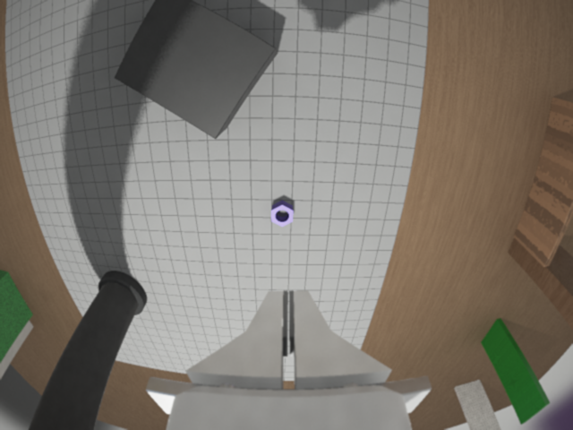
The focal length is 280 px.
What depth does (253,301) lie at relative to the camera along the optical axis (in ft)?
1.38

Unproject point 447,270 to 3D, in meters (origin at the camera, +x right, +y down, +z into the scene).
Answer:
(0.944, 0.323, 1.446)

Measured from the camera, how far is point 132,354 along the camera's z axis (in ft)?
1.70

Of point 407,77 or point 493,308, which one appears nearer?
point 407,77

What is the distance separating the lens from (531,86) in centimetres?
92.6

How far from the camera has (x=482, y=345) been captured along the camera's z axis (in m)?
1.91

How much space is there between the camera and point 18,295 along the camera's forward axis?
158.5 centimetres

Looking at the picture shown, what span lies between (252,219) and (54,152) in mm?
310

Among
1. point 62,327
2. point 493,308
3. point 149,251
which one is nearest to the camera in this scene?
point 149,251

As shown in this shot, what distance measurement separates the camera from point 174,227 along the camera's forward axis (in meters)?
0.36

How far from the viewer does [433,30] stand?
86.3 centimetres

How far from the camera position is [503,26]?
0.81 m

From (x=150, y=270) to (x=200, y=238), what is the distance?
110 mm

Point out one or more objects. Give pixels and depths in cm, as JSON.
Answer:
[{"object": "box", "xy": [194, 63], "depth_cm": 21.2}, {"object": "nut", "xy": [285, 219], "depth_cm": 34.4}]

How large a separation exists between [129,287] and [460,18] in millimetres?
1433

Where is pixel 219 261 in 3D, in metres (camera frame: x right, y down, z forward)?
(-0.094, 0.065, 0.384)

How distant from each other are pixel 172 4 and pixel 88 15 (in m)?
0.15

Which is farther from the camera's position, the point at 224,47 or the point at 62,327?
the point at 62,327
